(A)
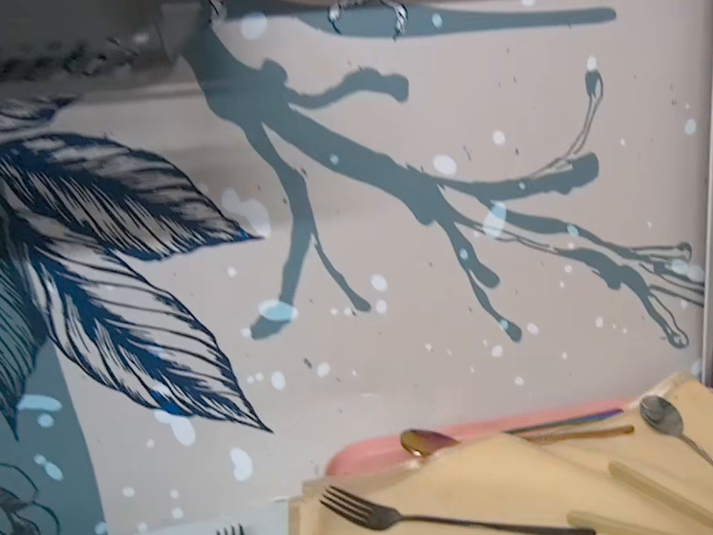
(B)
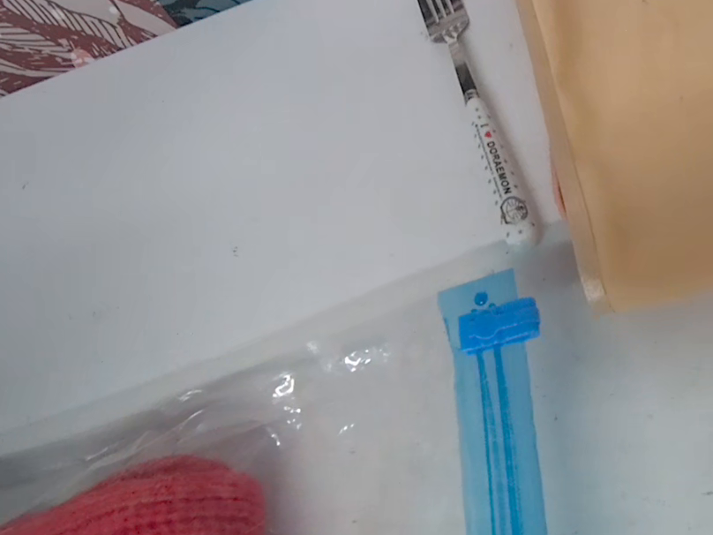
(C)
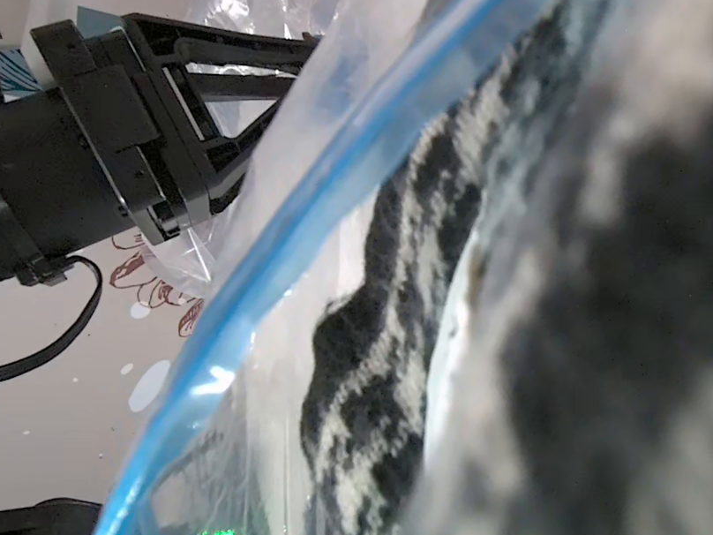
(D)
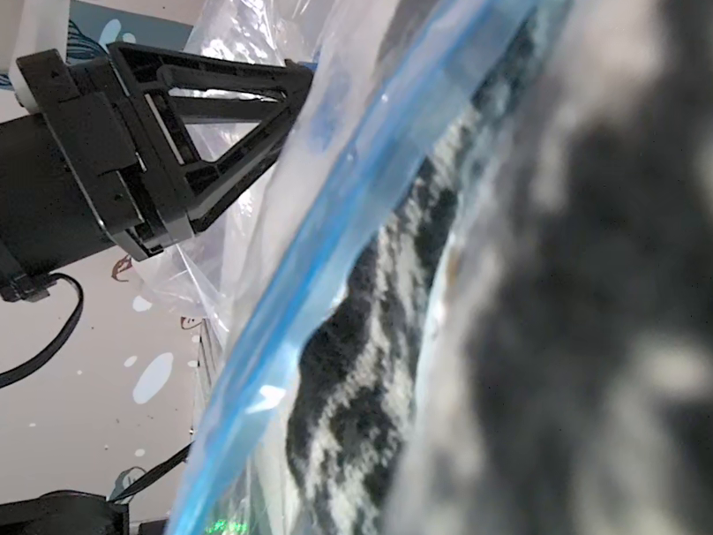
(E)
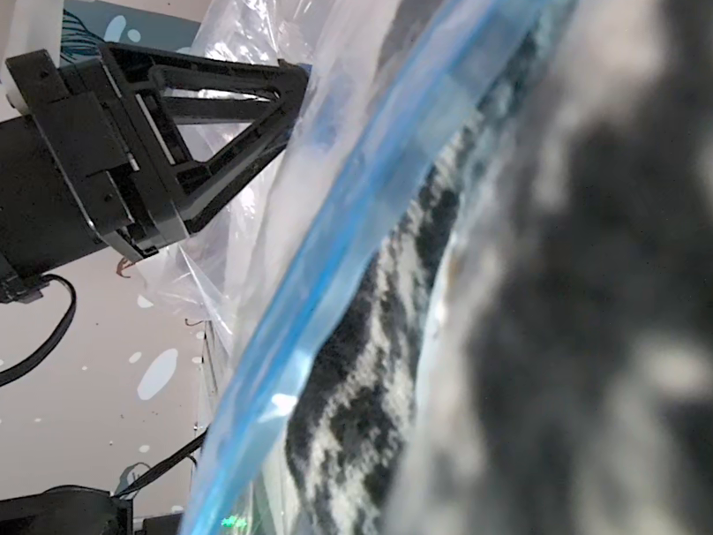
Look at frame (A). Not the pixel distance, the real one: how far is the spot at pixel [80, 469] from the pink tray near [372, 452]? Around 251 mm, point to point.
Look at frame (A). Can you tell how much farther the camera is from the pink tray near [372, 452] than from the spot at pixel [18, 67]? Close to 191 mm.
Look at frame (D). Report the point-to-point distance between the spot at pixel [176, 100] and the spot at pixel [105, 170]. It comes to 42 mm.
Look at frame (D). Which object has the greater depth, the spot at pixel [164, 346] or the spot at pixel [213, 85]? It would be the spot at pixel [164, 346].
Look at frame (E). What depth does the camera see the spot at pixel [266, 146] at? Roughly 242 mm.
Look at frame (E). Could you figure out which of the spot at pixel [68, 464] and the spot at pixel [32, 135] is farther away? Probably the spot at pixel [68, 464].
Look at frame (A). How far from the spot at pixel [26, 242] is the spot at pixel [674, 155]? The distance is about 565 mm.
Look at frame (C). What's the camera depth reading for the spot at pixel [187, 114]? I'd say 221 mm.
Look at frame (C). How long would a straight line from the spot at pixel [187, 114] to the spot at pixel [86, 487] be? It's about 649 mm.
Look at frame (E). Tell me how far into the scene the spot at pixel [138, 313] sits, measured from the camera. About 710 mm from the camera.
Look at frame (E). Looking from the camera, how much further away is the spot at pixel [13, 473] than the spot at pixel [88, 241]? About 499 mm further away.
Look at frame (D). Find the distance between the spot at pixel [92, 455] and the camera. Roughly 754 mm from the viewpoint.
